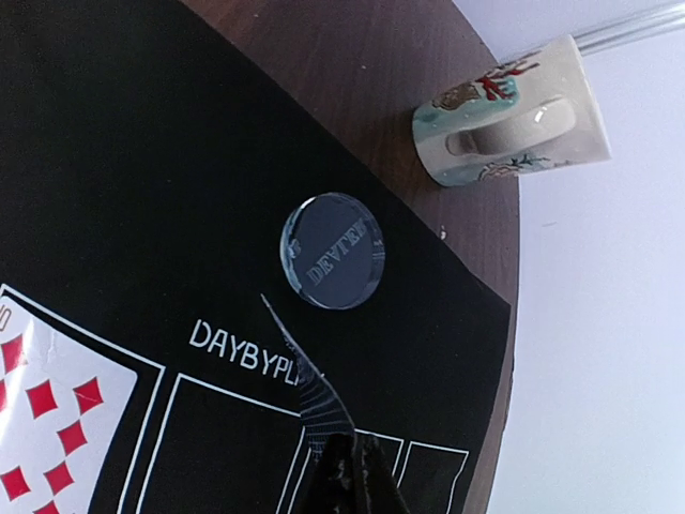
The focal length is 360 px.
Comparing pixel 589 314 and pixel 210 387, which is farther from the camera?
pixel 589 314

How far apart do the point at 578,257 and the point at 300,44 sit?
0.365 metres

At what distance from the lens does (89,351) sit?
0.101m

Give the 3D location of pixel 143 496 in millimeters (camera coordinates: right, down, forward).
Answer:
(-81, 96, 106)

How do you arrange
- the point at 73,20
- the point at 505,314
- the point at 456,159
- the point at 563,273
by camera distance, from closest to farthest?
1. the point at 73,20
2. the point at 456,159
3. the point at 505,314
4. the point at 563,273

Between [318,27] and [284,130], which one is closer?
[284,130]

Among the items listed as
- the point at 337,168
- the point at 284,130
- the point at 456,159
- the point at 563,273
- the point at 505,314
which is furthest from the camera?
the point at 563,273

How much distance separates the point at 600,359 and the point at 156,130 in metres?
0.416

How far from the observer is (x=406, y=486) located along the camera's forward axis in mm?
204

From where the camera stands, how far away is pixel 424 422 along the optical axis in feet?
0.728

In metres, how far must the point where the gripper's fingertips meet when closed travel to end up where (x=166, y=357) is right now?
0.081

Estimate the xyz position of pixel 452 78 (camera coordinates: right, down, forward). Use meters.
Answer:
(0.111, -0.186, 0.343)

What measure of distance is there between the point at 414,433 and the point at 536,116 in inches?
7.95

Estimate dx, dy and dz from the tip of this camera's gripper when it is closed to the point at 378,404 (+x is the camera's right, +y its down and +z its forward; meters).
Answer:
(0.016, 0.033, 0.108)

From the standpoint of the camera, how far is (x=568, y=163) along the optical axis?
0.211 m

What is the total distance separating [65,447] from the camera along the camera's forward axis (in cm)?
8.9

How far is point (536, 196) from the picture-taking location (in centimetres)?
43.2

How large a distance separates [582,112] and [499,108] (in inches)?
2.20

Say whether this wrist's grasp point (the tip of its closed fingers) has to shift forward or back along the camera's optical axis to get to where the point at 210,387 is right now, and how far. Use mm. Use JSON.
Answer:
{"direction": "forward", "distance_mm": 45}

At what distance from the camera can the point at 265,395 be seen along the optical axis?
0.154 meters

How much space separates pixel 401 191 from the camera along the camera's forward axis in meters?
0.249

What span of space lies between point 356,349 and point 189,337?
93 millimetres

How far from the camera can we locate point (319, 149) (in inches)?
7.57

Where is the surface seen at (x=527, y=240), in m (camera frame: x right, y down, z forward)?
(0.225, -0.018, 0.418)

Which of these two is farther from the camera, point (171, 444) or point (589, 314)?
point (589, 314)

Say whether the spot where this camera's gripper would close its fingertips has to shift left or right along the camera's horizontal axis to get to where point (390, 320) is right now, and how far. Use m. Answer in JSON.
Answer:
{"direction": "right", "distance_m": 0.024}
